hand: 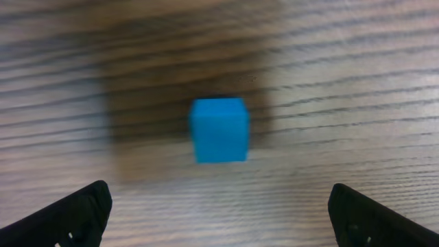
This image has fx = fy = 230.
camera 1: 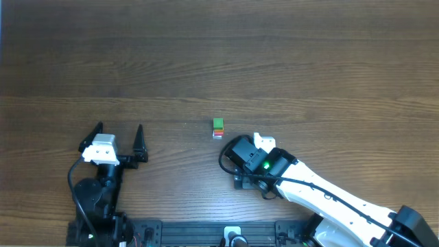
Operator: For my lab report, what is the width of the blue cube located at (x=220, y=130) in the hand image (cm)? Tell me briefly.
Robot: Somewhere near 2.8 centimeters.
